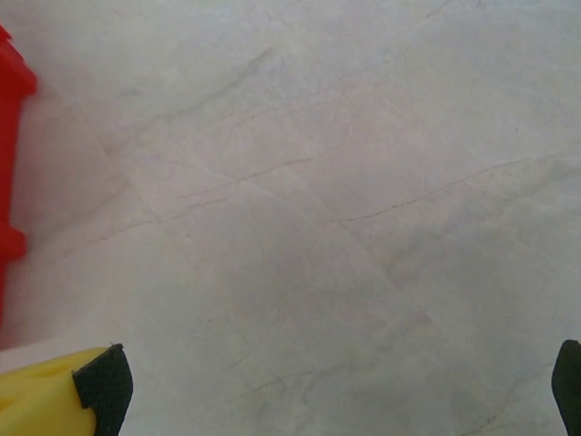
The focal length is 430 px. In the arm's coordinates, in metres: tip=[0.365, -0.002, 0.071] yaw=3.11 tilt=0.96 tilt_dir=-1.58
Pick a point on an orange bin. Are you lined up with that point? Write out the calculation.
Orange bin: pixel (11, 79)
Going straight down, the gripper lands at: (350, 394)
Offset right in the image: about -0.156 m
Offset up in the image: about 0.138 m
Image right, in the arm's axes = (cos(yaw), sin(yaw)) = (cos(3.11), sin(3.11)) = (-1.000, 0.032)
Image up, in the arm's axes = (-sin(yaw), cos(yaw)) = (-0.032, -1.000)
Move = offset right * image right + offset up * image up = -0.156 * (-1.000, 0.032) + 0.138 * (-0.032, -1.000) = (0.152, -0.143) m
New position = tip + move = (0.365, -0.002) + (0.152, -0.143) = (0.517, -0.145) m
Length of the move = sqrt(0.152^2 + (-0.143)^2) = 0.209 m
Lined up (within 0.02 m)? 0.209 >= 0.02, so no
